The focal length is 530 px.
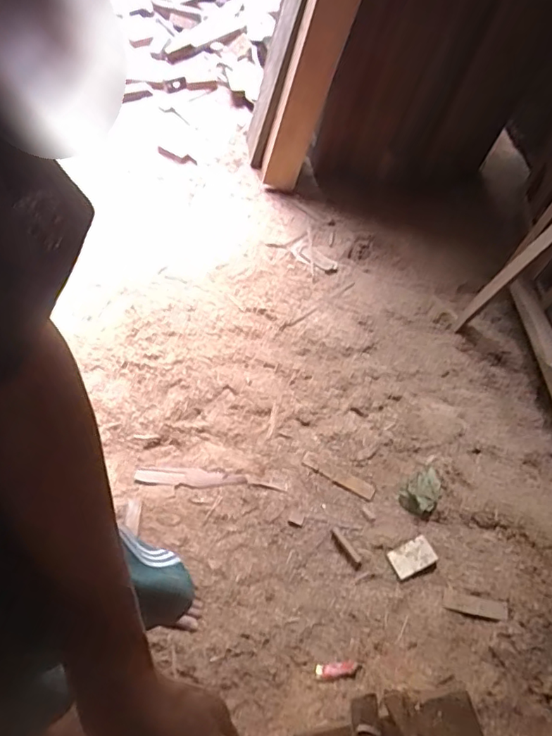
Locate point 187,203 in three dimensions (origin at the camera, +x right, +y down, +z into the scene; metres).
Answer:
(-0.275, -0.511, 1.637)

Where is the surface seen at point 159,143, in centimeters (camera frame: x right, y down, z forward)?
(-38.3, -73.7, 173.2)

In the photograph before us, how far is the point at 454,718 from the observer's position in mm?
458

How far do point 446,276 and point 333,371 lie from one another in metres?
0.408

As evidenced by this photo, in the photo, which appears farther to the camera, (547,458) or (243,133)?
(243,133)

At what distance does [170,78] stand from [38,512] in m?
1.854

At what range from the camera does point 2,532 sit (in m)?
0.331

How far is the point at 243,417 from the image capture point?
52.87 inches

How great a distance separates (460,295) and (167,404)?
81.9 cm

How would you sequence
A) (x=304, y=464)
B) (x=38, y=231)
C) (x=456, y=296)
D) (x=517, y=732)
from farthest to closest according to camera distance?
(x=456, y=296), (x=304, y=464), (x=517, y=732), (x=38, y=231)

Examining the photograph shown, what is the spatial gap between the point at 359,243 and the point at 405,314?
0.260 metres

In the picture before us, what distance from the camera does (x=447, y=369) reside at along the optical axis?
1.368 m

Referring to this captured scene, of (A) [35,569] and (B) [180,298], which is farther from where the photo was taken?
(B) [180,298]

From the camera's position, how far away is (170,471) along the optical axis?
1279 millimetres

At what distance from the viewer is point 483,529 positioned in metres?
1.134

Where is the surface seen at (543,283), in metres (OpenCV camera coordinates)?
(0.638, -0.201, 1.258)

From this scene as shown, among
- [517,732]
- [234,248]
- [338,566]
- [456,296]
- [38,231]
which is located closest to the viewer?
[38,231]

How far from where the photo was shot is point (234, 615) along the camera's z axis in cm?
112.3

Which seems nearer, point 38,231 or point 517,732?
point 38,231

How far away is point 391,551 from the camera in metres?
1.137

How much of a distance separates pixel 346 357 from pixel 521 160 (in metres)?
0.739

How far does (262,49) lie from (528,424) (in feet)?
4.595

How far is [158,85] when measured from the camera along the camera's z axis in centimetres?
176.5
